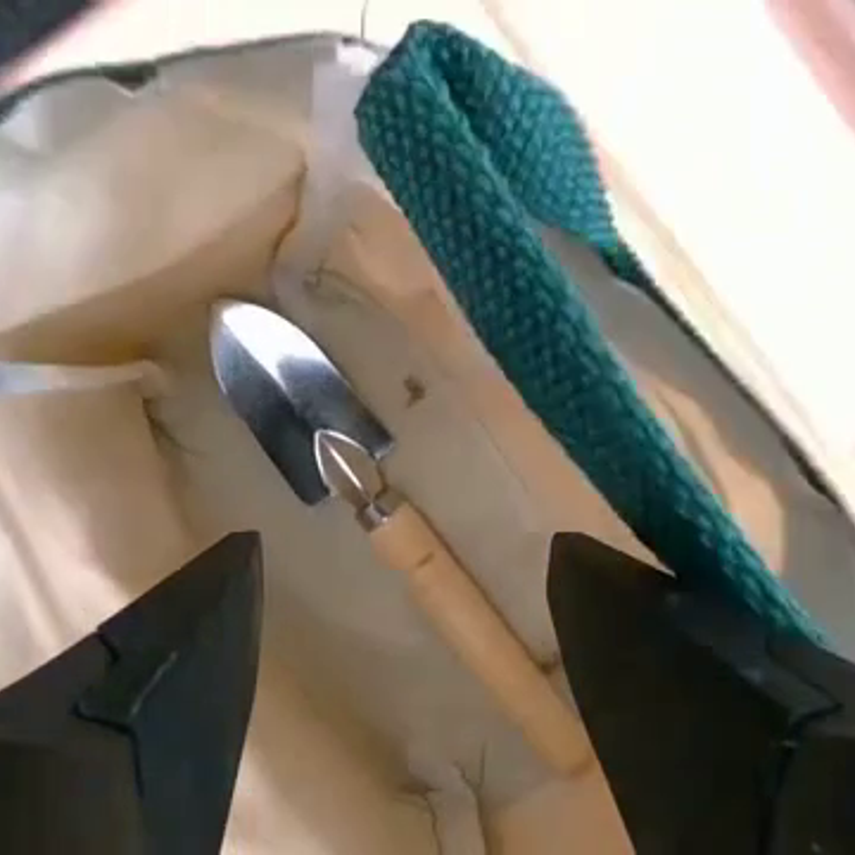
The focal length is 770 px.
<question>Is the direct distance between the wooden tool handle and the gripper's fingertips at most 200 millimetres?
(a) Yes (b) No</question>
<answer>a</answer>
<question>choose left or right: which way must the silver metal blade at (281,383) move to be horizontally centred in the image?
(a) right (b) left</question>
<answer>a</answer>
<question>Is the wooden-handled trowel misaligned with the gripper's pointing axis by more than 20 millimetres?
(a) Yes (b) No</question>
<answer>a</answer>
